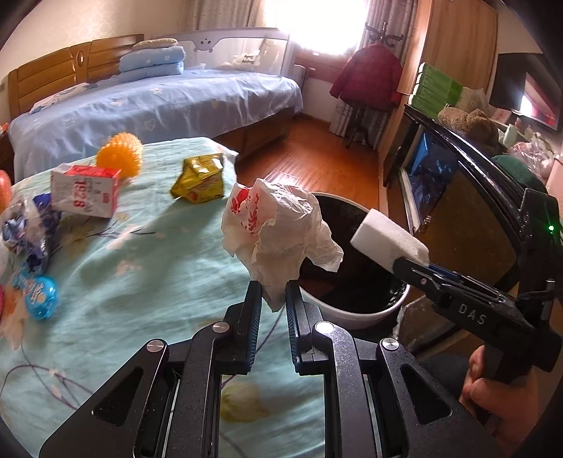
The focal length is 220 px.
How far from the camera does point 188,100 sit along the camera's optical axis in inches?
23.24

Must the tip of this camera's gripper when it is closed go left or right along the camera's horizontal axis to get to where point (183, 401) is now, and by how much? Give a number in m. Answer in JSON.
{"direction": "left", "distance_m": 0.023}

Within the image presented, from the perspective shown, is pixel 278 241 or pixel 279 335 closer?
pixel 278 241

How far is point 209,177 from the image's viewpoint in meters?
0.21

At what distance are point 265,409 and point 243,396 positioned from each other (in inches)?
0.64

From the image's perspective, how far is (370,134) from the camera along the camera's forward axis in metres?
1.99

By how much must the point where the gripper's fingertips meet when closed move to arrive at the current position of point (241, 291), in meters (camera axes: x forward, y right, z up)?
(0.031, -0.022, -0.011)

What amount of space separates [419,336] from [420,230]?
0.29 m

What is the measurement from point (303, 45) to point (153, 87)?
2204 millimetres

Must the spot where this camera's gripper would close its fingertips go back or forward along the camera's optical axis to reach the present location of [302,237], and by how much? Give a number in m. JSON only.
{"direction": "back", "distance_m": 0.023}

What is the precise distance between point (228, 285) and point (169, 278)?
50 mm

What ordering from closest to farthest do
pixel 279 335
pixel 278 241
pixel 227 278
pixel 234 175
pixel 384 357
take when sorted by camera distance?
pixel 384 357 → pixel 278 241 → pixel 279 335 → pixel 227 278 → pixel 234 175

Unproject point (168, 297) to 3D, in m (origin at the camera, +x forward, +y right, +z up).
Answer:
(0.149, -0.079, -0.051)

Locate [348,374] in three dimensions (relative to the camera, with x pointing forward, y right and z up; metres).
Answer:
(0.052, 0.023, -0.043)

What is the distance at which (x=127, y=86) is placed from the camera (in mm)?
860

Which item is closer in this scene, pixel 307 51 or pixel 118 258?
pixel 118 258

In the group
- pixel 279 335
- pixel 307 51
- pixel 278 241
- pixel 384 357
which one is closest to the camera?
pixel 384 357

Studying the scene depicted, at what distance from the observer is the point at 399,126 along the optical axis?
3.808 feet

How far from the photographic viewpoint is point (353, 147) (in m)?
1.94

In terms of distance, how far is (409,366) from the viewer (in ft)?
0.17

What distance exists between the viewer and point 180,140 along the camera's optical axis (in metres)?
0.34

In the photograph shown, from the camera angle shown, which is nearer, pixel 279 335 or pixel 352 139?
pixel 279 335

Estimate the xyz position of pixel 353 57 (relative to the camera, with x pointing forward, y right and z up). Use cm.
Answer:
(143.1, 76.9, 162.4)

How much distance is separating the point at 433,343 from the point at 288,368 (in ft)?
1.19

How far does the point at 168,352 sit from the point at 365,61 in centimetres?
224.4

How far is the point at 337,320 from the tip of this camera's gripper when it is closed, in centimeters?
9.3

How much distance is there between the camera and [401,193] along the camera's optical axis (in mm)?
839
